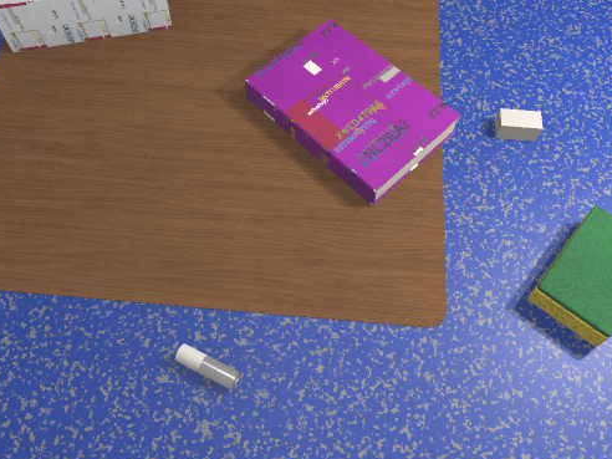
What is the distance between the camera and the sponge at pixel (597, 275)? [centimetres] Just the number. 50.9
please estimate depth for the battery at pixel (207, 366)
[centimetres] Just the number. 49.1
Depth of the block at pixel (518, 125) from the viewer? [centimetres] Just the number. 58.7
Between the point at (231, 32) and the point at (327, 234), which is further from where the shot was taken? point at (231, 32)
Now find how far the sponge at pixel (597, 275) is from the battery at pixel (207, 366). [centimetres] Just the number. 31.4
Could you work out the distance between the point at (384, 177) and the point at (231, 32)? [centimetres] Just the number. 24.6
